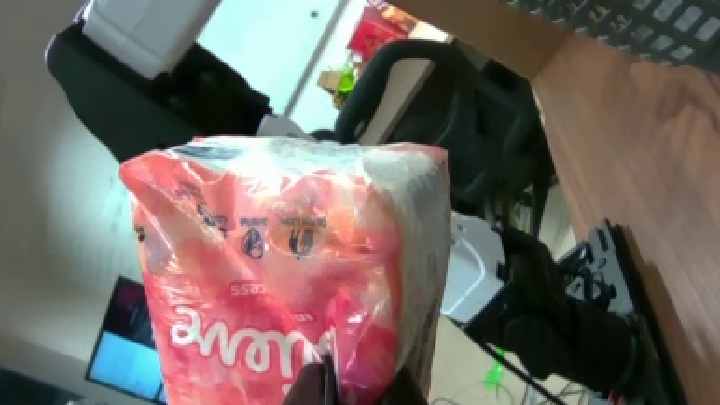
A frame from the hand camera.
Estimate the distance from the camera to the surface at (683, 144). Roughly is fine.
Approximately 557 mm

What depth does the camera see the surface at (310, 43) at? Roughly is fine.
Approximately 2739 mm

distance camera the surface at (217, 245)
Roughly is fine.
Approximately 104 mm

Depth order question: does the surface at (129, 120) come after the surface at (610, 111) going away from the camera?
No

Estimate the distance from the camera to the surface at (467, 28). Roughly is fine.
Approximately 908 mm

4000 mm — is the surface at (398, 17) closer than that to the camera?
Yes

